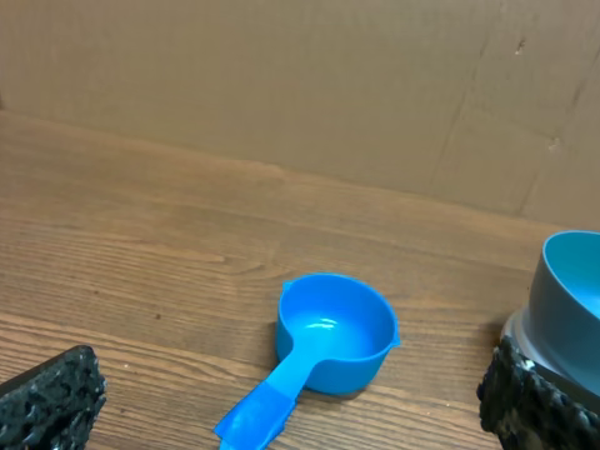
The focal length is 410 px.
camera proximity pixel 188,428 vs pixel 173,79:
Pixel 188,428
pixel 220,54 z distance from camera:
21.8 inches
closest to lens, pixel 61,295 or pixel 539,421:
Pixel 539,421
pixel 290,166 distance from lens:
24.6 inches
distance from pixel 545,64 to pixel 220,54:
17.0 inches
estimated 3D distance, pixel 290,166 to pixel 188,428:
17.2 inches
